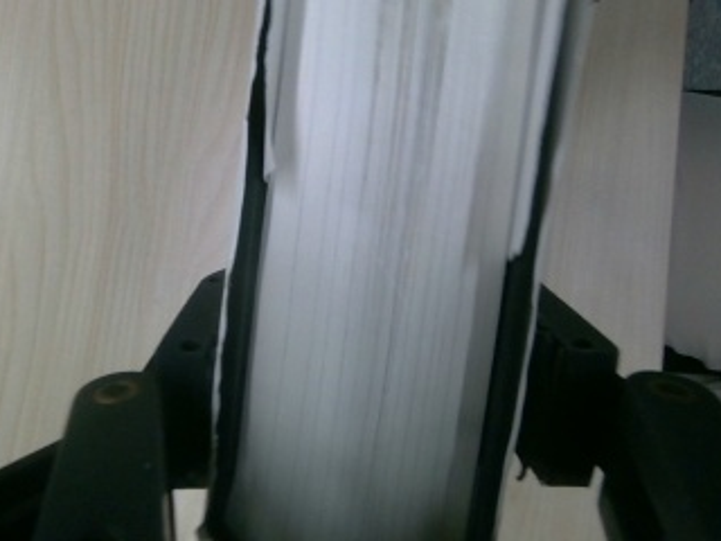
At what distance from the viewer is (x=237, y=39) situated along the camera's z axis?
287mm

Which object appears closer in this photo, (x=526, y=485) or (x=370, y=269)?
(x=370, y=269)

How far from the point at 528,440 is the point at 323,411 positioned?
0.123 ft

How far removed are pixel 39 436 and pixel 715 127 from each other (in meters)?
0.511

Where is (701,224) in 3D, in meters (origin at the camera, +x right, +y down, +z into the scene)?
(0.239, -0.032, 0.363)

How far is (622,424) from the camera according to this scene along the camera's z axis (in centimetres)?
7.0

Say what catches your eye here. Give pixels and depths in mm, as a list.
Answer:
- book (381, 280): 65 mm

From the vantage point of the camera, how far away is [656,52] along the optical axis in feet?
0.937

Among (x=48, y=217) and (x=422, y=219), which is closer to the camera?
(x=422, y=219)

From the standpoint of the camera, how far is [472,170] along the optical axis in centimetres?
6.4

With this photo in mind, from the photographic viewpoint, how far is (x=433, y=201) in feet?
0.209

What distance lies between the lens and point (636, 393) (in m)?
0.070

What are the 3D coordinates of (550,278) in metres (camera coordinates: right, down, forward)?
(0.103, 0.004, 0.277)

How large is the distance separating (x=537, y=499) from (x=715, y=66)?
102.4 centimetres

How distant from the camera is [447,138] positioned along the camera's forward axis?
63 millimetres

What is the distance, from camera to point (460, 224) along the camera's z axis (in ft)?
0.211

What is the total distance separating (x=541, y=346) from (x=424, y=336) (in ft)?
0.090
